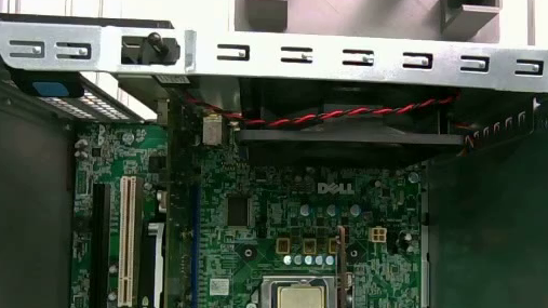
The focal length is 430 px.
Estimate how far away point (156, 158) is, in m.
0.299
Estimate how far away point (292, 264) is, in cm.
30.5
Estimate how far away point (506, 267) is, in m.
0.212
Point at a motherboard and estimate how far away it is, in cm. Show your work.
Location: (208, 278)
Edge pixels: (71, 277), (419, 284)
Apparent size = sqrt((419 - 71)^2 + (284 - 277)^2) = 348 px
Real size ≈ 24.4 cm
Distance from the camera = focal length * real size / apparent size = 430 * 24.4 / 348 = 30.1 cm
